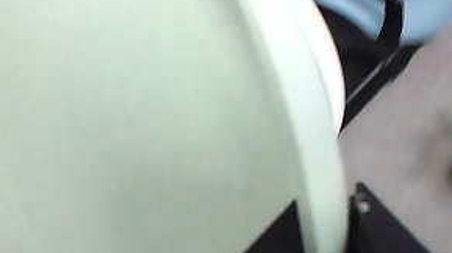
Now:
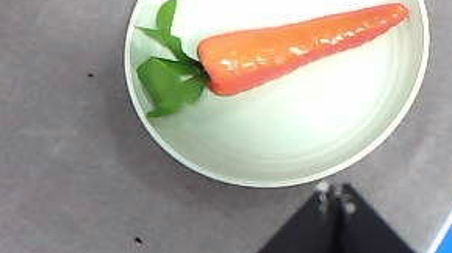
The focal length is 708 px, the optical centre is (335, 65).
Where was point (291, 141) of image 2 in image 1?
out of view
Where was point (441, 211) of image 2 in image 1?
out of view
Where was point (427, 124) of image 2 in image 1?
out of view
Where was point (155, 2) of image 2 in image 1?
out of view
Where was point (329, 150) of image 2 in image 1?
out of view
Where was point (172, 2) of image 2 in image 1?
out of view
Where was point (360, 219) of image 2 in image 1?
on the gripper
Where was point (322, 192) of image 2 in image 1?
on the gripper
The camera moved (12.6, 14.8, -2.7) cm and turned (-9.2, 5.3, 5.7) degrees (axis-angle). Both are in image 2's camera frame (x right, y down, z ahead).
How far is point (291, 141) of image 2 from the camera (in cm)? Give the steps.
In image 1: out of view, so can't triangulate
Depth by eye ~ 45.2 cm
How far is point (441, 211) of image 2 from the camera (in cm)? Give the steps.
In image 1: out of view, so can't triangulate
Depth by eye ~ 43.2 cm
